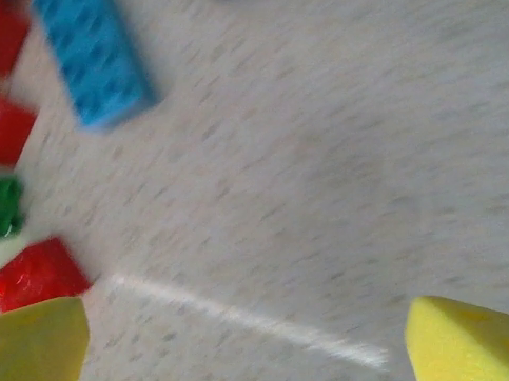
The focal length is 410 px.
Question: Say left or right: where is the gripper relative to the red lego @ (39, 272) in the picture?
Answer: right

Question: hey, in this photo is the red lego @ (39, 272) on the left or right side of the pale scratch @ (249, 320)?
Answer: left

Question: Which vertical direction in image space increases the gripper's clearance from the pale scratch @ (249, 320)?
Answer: up

